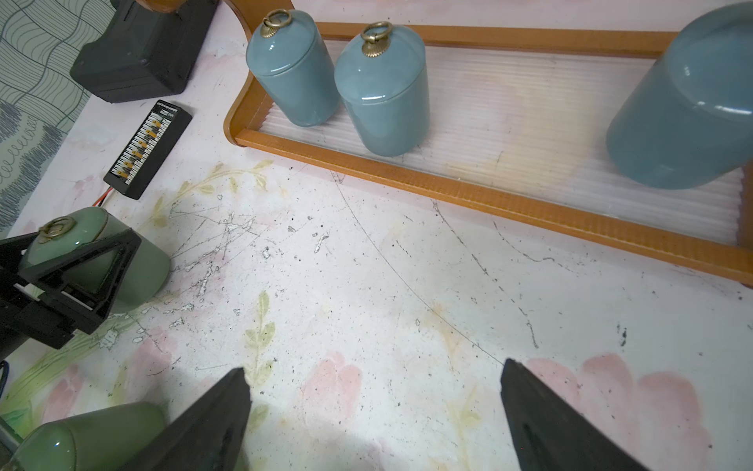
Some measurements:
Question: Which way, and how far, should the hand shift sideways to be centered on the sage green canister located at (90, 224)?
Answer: left 276 mm

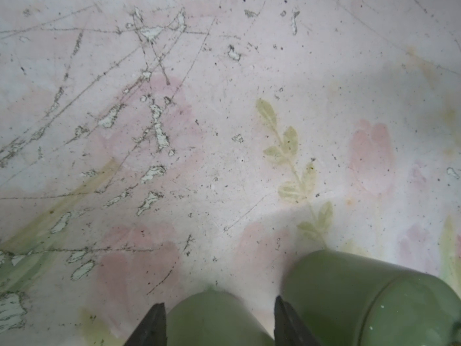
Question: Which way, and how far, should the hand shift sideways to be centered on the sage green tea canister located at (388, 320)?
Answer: right 77 mm

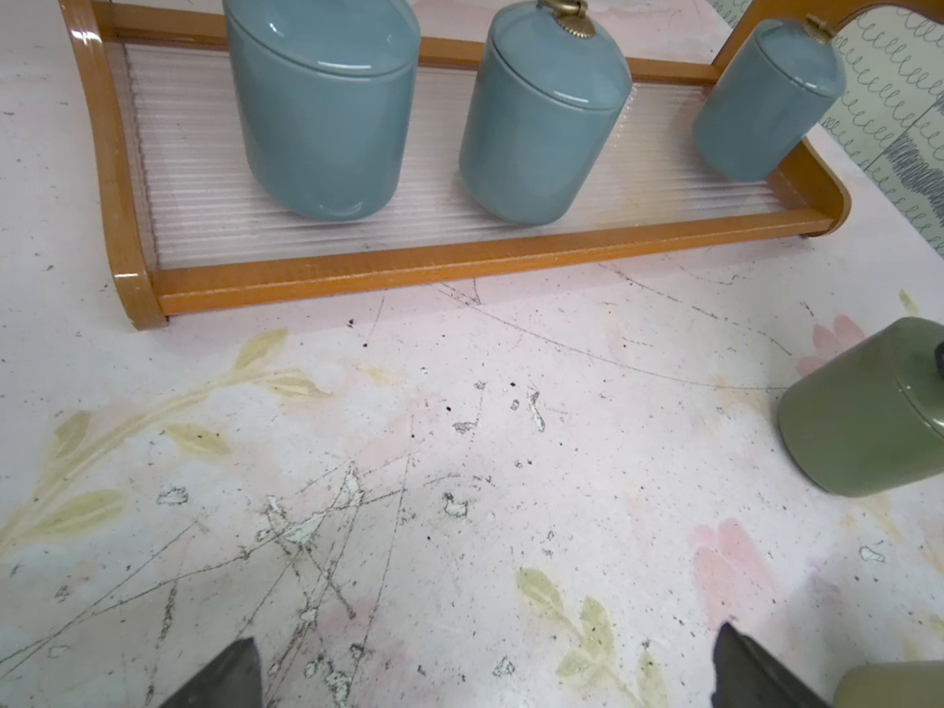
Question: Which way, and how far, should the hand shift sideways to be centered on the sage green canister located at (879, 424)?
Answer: right 198 mm

